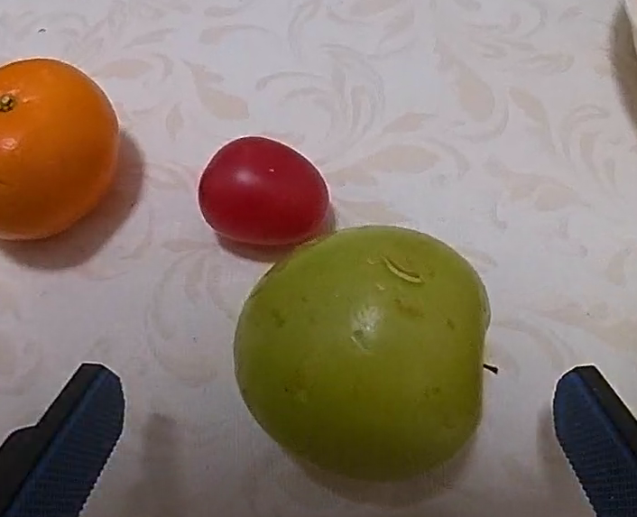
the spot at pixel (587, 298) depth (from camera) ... 14.4 centimeters
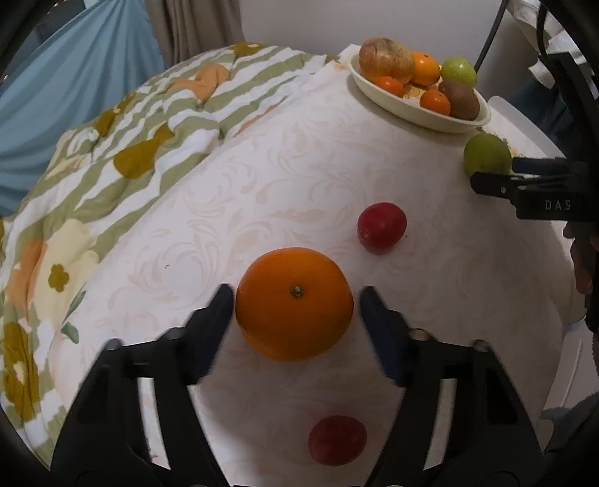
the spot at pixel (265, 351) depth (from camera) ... 9.4 centimeters
